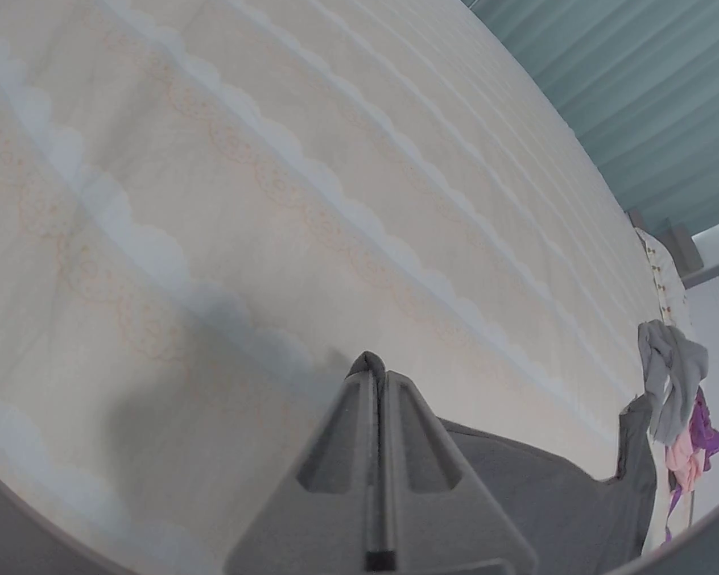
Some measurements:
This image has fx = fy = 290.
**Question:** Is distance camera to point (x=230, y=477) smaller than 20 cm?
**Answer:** Yep.

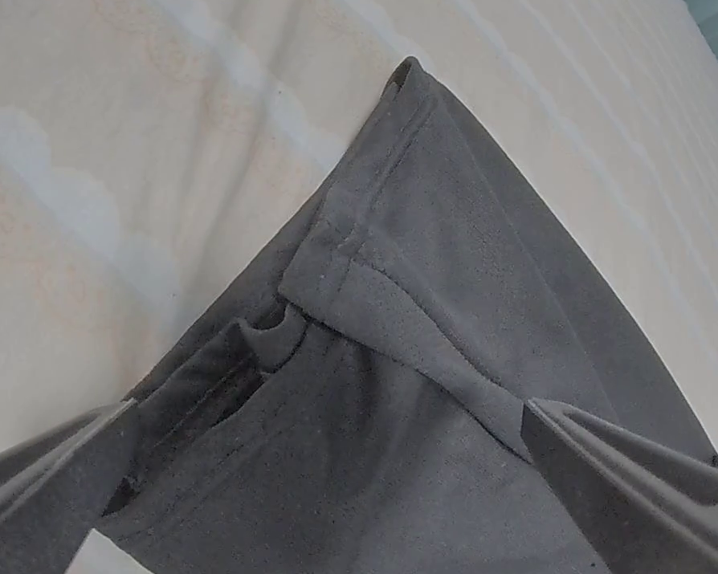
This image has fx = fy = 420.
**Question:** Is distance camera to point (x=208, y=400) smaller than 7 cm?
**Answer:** Nope.

